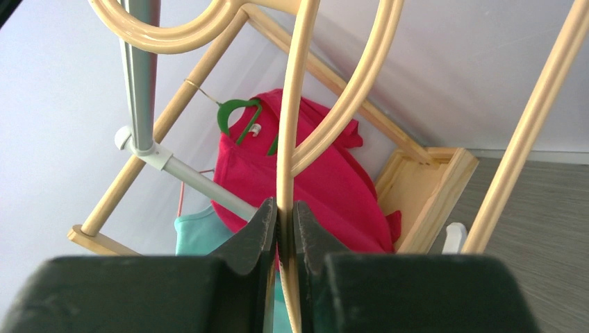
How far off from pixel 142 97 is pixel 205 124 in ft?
1.59

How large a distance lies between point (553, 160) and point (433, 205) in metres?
0.20

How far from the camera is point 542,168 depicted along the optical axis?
0.50 metres

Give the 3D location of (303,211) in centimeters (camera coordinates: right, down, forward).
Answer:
(0.5, 1.7, 12.1)

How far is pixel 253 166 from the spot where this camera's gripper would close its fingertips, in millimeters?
389

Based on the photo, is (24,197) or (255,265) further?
(24,197)

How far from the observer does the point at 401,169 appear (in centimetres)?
82.1

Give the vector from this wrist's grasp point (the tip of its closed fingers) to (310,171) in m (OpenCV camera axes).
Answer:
(0.043, -0.016, 0.472)

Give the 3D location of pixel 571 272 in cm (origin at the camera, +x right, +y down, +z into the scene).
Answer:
(36.9, 13.4, 39.0)

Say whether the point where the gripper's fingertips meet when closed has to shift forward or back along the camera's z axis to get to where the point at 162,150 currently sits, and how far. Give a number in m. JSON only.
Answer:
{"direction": "forward", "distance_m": 0.212}

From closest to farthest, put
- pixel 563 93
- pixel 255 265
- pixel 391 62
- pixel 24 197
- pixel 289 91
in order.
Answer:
pixel 255 265 → pixel 289 91 → pixel 563 93 → pixel 391 62 → pixel 24 197

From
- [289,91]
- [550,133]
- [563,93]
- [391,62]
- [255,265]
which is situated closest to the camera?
[255,265]

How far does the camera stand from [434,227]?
1.976ft

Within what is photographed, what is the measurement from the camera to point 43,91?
622 mm

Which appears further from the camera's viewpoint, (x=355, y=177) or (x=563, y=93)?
(x=355, y=177)

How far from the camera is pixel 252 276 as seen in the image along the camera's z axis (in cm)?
6.4

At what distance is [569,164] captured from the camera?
1.545 ft

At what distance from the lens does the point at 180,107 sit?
556 mm

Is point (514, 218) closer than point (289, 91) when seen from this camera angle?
No

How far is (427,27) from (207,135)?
19.66 inches

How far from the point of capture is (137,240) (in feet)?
2.32

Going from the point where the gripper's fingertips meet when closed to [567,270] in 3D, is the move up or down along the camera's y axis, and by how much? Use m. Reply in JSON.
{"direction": "down", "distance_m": 0.115}

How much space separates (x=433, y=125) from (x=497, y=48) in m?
0.29

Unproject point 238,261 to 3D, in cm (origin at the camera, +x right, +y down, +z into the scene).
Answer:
(-1.3, 2.2, 7.4)

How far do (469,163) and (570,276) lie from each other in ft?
0.90

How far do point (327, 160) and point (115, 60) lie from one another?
510 mm

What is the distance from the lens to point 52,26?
61.1cm
